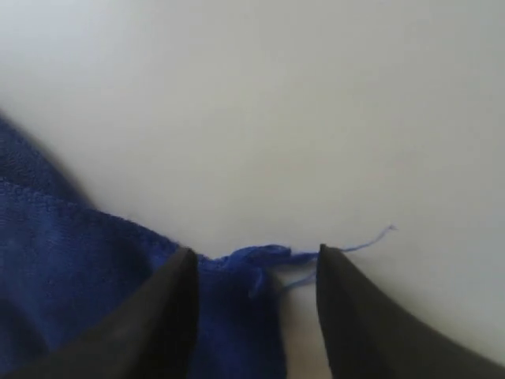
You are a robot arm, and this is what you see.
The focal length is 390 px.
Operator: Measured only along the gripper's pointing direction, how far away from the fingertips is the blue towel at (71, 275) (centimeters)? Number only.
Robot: 1.7
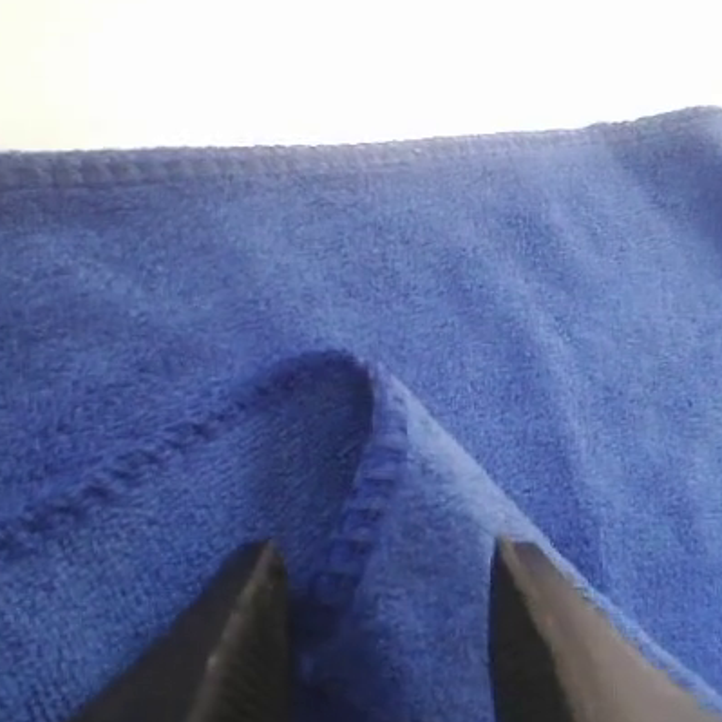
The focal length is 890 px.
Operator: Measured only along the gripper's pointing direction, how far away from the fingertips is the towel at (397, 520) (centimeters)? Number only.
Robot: 1.2
